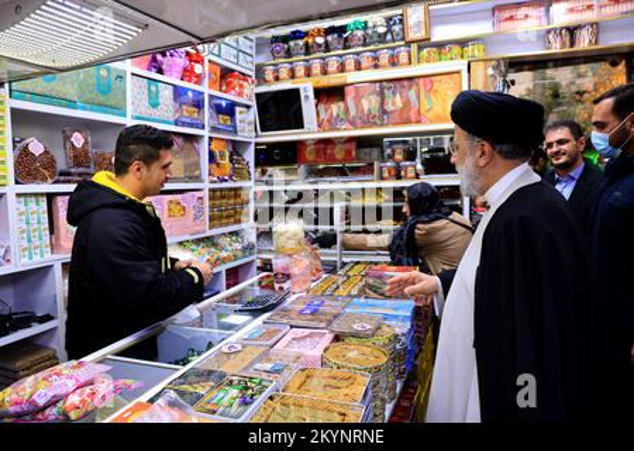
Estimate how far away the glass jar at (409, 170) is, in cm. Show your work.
Opposite edges: (408, 161), (408, 179)
Actual span ≈ 18.2 cm
Span in the image = 179 - 161 = 18 px
Focal length ≈ 430 px
Depth = focal length × actual span / span in the image = 430 × 18.2 / 18 = 434.8 cm
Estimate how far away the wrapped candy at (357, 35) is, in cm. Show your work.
Opposite edges: (355, 20), (355, 47)
Actual span ≈ 29.4 cm
Span in the image = 47 - 20 = 27 px
Depth = focal length × actual span / span in the image = 430 × 29.4 / 27 = 468.2 cm
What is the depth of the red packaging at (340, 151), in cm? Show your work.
Opposite edges: (325, 151), (356, 151)
Actual span ≈ 33.6 cm
Span in the image = 356 - 325 = 31 px
Depth = focal length × actual span / span in the image = 430 × 33.6 / 31 = 466.1 cm
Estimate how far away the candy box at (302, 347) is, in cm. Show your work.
Opposite edges: (271, 351), (334, 335)
Actual span ≈ 22.7 cm
Span in the image = √((334 - 271)² + (351 - 335)²) = 65 px
Depth = focal length × actual span / span in the image = 430 × 22.7 / 65 = 150.2 cm
